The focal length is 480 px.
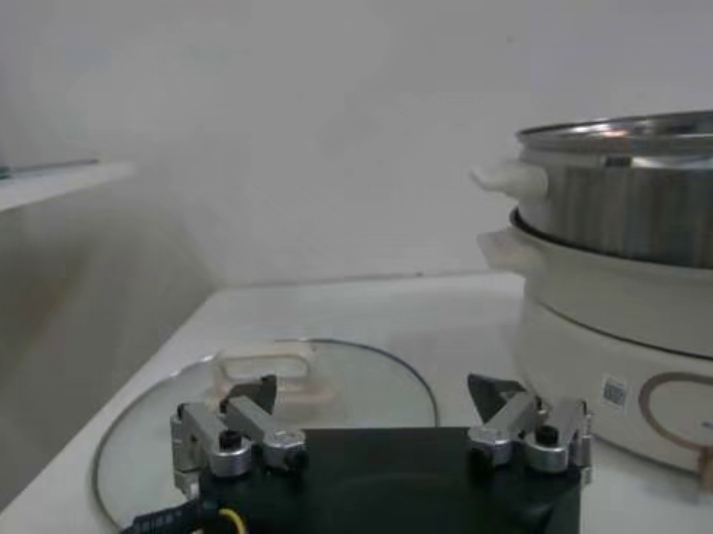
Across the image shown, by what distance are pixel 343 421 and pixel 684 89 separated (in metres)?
0.625

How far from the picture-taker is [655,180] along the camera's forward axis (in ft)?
0.887

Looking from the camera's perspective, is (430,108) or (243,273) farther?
(243,273)

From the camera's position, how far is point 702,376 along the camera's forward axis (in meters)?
0.285

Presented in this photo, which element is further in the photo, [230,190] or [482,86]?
[230,190]

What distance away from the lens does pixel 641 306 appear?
29.8 centimetres

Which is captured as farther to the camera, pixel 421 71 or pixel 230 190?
pixel 230 190

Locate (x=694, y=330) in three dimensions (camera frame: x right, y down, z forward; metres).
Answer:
(0.198, 0.037, 0.280)

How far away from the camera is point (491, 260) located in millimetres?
389

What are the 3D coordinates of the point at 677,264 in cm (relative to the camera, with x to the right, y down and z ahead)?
(18.4, -0.1, 27.4)

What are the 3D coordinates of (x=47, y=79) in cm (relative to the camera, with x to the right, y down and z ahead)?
(-45.3, -27.4, 68.6)

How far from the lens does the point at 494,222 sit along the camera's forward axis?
0.707 metres

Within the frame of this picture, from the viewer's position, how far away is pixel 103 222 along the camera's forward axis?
0.743 meters

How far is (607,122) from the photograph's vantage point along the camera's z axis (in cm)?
47.0

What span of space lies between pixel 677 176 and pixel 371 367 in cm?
30.9

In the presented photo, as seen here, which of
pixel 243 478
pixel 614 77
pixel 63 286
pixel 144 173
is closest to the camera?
pixel 243 478

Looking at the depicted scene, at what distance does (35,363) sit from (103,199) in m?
0.337

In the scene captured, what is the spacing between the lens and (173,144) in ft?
2.305

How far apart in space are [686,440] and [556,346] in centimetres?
9.7

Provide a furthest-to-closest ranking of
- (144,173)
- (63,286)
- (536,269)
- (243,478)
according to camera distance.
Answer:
1. (63,286)
2. (144,173)
3. (536,269)
4. (243,478)

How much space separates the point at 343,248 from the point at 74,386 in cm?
54.7

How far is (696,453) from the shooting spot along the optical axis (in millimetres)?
297
